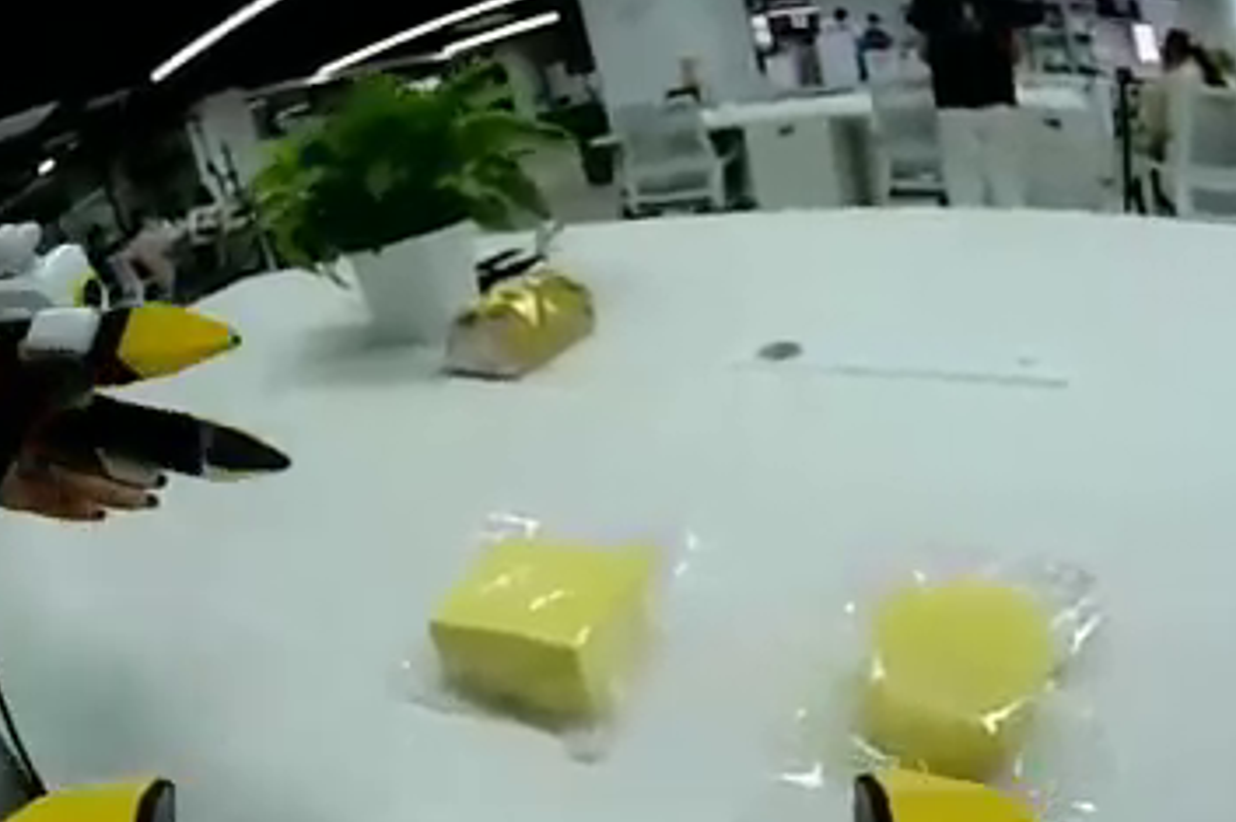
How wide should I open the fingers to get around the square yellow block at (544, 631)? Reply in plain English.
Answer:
A gripper closing on the square yellow block at (544, 631) needs an opening of about 3.8 inches.
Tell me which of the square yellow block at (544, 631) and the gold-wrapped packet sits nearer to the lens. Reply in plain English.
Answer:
Out of the square yellow block at (544, 631) and the gold-wrapped packet, closest to the camera is the square yellow block.
